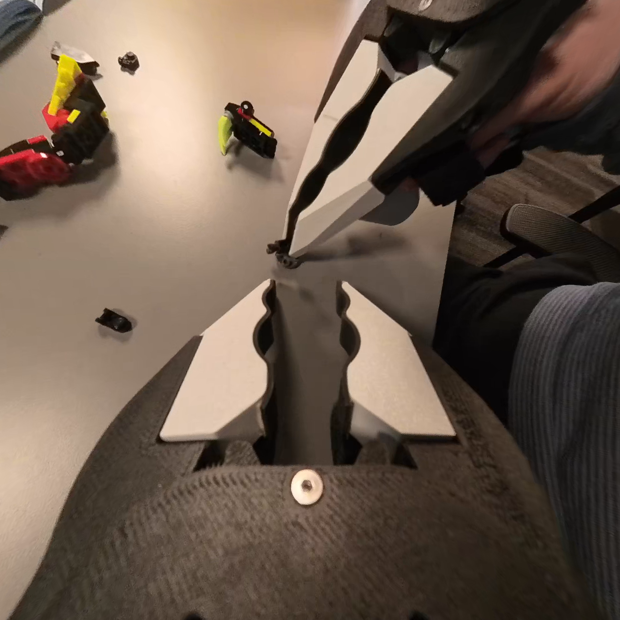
- Figure out whether the spot at (x=467, y=3) or the table near (x=174, y=214) is nearer the camera.
= spot at (x=467, y=3)
- Figure out whether the spot at (x=547, y=99) or the spot at (x=248, y=72) is nearer the camera.
= spot at (x=547, y=99)
- Figure out whether the spot at (x=253, y=197) or the spot at (x=183, y=291) is nearer the camera.
= spot at (x=183, y=291)
- Give me the range from the camera to the spot at (x=52, y=211). (Unit: mm)
= 142
- Give me the depth of the spot at (x=347, y=233). (Unit: mm)
= 186
